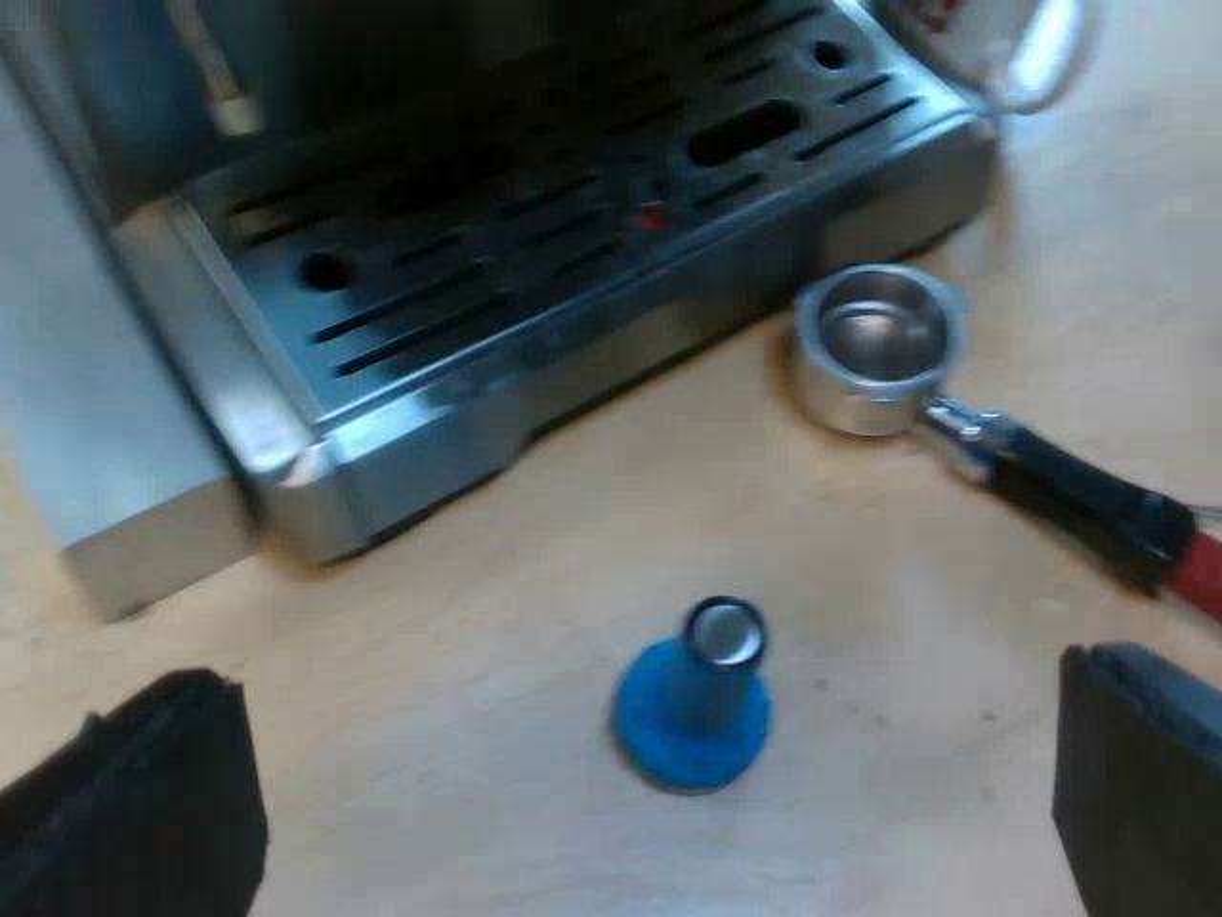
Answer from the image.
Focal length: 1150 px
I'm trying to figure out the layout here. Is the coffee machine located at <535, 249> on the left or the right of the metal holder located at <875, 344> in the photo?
Left.
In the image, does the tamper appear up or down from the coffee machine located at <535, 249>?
Down.
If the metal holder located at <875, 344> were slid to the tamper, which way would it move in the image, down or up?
Down.
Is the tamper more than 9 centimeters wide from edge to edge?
No.
